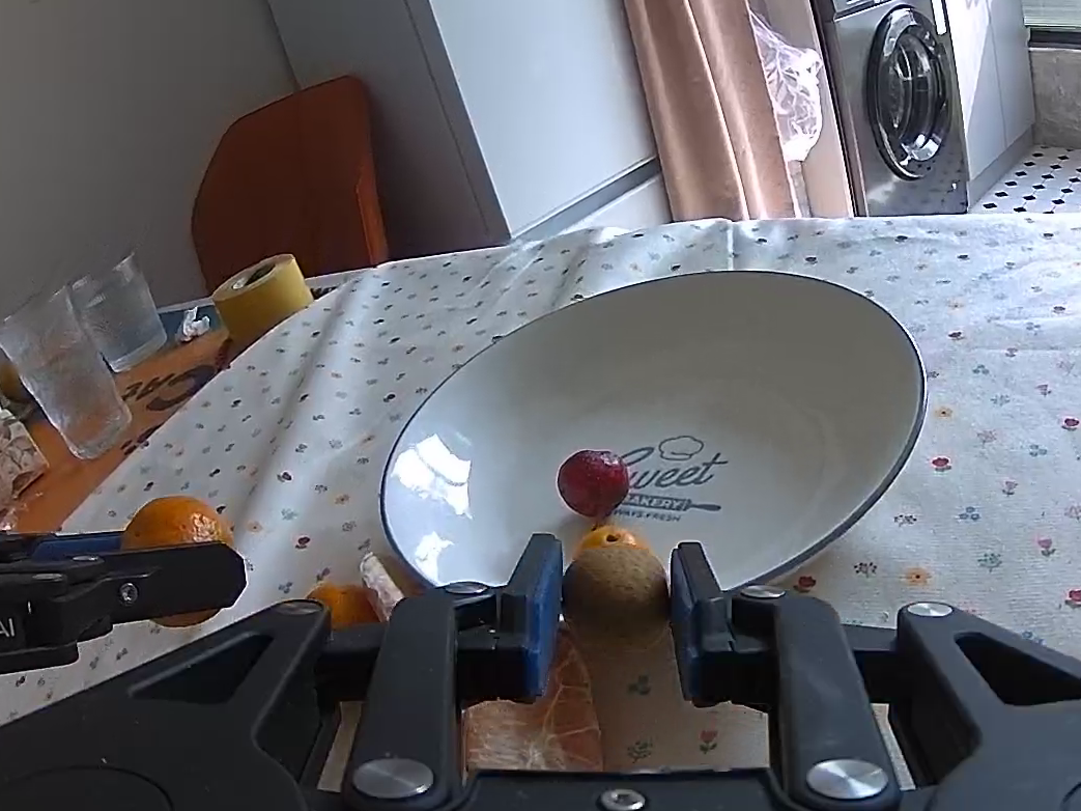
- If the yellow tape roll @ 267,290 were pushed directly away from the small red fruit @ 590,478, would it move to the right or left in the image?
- Left
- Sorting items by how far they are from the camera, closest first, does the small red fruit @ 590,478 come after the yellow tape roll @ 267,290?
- No
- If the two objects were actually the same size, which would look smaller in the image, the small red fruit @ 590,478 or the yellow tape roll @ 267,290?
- The yellow tape roll
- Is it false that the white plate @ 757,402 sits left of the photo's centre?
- Yes
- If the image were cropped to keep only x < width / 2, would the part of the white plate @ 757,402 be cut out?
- Yes
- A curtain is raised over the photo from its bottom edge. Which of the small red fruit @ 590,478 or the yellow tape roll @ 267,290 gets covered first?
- The small red fruit
